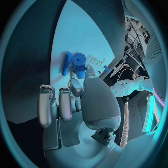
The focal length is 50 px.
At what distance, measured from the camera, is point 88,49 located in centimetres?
11.9

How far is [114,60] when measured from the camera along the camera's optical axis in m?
0.339

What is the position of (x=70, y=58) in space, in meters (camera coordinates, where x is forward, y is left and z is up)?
(0.090, 0.026, 0.042)

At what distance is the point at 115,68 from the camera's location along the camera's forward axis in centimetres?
135.6

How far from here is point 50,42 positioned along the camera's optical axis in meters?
0.061

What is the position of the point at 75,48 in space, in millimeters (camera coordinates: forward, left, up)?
(96, 18, 65)

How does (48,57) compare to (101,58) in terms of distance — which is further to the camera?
(101,58)

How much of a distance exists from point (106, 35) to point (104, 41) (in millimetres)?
18

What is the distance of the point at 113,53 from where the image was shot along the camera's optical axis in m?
0.234

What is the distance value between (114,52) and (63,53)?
0.296 m

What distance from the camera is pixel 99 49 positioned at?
0.473ft

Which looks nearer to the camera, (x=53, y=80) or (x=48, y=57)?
(x=48, y=57)

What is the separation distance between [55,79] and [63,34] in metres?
0.099

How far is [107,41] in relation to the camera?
13.3cm

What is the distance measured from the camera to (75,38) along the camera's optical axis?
0.257 ft

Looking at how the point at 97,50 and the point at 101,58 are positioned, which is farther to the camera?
the point at 101,58

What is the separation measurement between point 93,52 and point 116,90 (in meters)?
0.294
